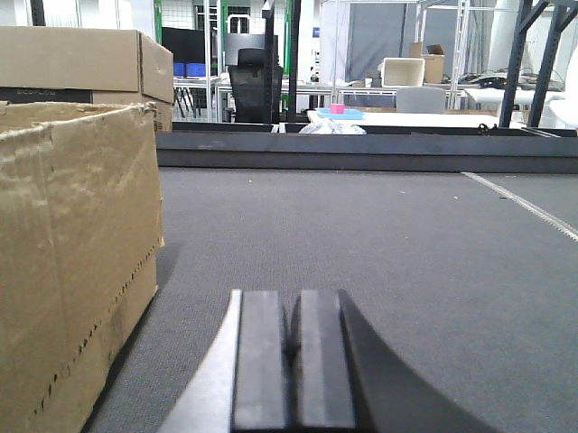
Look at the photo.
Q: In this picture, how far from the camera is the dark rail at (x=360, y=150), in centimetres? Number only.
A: 103.1
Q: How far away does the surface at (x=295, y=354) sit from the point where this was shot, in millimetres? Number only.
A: 90
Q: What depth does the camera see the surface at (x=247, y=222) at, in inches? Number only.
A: 27.1
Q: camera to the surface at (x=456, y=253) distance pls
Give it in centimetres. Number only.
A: 58.8
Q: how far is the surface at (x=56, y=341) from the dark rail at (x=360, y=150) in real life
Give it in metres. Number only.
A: 0.856
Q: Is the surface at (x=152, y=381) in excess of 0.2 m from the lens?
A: yes
